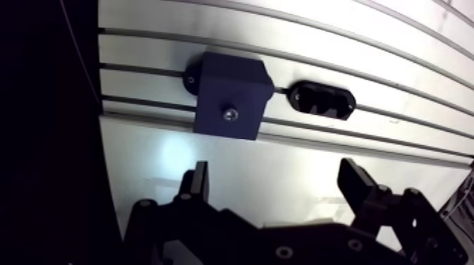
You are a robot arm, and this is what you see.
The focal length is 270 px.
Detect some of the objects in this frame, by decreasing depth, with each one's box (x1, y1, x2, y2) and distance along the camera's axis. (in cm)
1. silver metal bolt: [223, 108, 238, 122]; 29.5 cm
2. dark blue box: [194, 52, 274, 140]; 28.2 cm

